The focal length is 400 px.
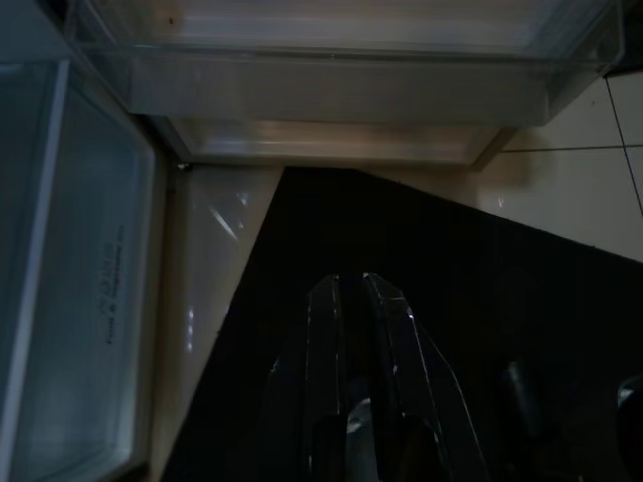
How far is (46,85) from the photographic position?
1.489 ft

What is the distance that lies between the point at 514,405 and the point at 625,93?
63.1 centimetres

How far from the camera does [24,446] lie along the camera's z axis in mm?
398

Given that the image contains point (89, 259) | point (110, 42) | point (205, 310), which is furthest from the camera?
point (205, 310)

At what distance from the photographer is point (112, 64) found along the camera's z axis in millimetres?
389

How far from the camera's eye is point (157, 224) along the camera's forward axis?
66.3cm

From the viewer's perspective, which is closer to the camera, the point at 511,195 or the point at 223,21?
the point at 223,21

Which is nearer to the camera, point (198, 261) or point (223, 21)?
point (223, 21)

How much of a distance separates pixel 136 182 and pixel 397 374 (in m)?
0.650

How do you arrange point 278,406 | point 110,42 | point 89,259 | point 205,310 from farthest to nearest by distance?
point 205,310, point 89,259, point 110,42, point 278,406

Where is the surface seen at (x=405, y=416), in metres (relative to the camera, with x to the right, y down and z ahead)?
(0.013, 0.028, 0.065)

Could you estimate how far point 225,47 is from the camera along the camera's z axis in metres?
0.384

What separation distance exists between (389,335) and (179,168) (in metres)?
0.713

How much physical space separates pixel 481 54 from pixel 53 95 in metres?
0.455

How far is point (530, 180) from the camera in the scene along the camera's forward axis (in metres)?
0.733

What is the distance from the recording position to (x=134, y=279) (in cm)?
61.4

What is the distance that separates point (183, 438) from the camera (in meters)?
0.628

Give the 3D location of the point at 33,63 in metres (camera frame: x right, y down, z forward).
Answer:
(-0.326, -0.201, 0.451)

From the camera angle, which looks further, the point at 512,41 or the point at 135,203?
the point at 135,203

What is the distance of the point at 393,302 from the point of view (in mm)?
85

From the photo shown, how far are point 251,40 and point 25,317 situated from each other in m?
0.360

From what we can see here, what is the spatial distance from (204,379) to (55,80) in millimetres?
461

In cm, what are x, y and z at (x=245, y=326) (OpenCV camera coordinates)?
(-12.8, 13.9, 67.1)
